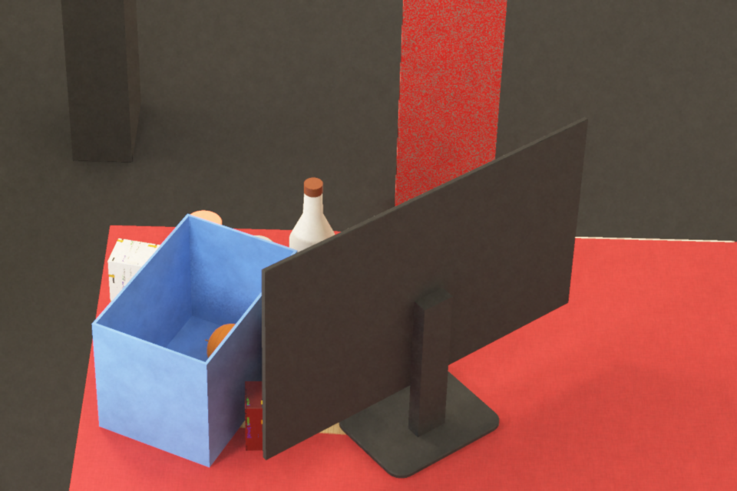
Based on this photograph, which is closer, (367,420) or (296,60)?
(367,420)

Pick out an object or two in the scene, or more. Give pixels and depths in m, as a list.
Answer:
- monitor (418, 307): 3.483 m

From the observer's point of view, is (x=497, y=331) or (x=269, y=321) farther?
(x=497, y=331)

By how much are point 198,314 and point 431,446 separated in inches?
19.24

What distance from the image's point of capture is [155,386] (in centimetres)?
354.1

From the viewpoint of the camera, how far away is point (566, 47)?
6.01 m

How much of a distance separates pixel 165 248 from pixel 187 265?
0.364 ft

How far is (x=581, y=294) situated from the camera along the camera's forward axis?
393.9 cm

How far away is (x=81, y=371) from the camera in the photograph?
502.8 centimetres

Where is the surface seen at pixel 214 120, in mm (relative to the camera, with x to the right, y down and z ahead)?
(-384, -313, 5735)

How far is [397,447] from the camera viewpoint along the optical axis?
11.903 feet

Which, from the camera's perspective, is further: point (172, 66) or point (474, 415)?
point (172, 66)

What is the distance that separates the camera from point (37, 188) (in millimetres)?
5511

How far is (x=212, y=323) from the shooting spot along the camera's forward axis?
3.85 meters

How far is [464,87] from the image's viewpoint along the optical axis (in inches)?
205.10

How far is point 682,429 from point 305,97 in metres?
2.33

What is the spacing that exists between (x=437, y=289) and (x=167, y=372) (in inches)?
16.98

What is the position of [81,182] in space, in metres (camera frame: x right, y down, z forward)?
(-0.690, -0.151, 5.531)
